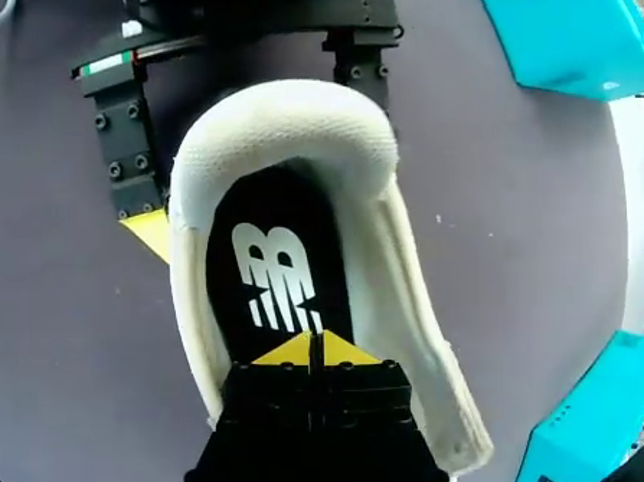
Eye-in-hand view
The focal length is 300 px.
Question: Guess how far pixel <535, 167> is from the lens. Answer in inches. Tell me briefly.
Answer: About 9 in.

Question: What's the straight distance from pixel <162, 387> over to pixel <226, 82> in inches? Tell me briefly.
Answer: Just about 7 in.

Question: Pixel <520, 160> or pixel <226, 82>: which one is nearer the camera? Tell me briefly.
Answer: Pixel <226, 82>, it seems.

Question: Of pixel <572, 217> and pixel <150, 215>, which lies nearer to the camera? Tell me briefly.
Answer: Pixel <150, 215> is in front.

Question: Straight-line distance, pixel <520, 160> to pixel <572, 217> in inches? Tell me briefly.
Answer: Straight line: 5 in.

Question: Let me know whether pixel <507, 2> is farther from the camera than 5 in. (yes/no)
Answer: Yes.

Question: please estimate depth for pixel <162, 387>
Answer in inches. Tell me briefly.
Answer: That's 6 in.

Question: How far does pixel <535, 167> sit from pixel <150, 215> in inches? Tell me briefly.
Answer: My estimate is 12 in.

